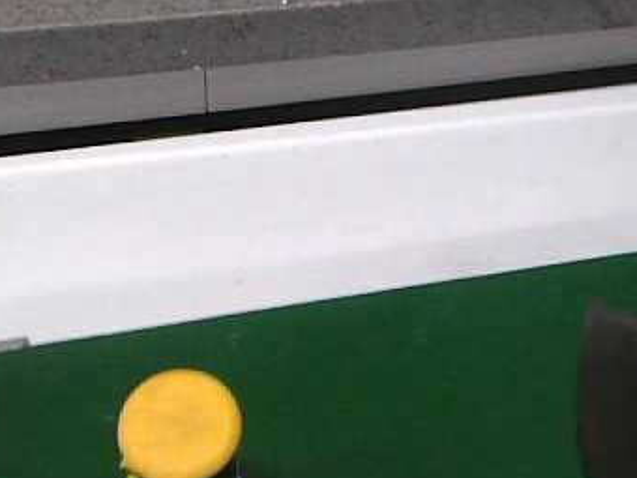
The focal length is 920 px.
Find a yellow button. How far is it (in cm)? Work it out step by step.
Pixel: (178, 420)
Edges: (118, 427), (240, 427)
Apparent size = 240 − 118 = 122 px
Actual size ≈ 3.8 cm
Distance = focal length × actual size / apparent size = 920 × 3.8 / 122 = 28.7 cm
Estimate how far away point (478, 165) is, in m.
0.560
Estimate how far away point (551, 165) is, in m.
0.561
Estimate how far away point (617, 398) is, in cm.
10.0
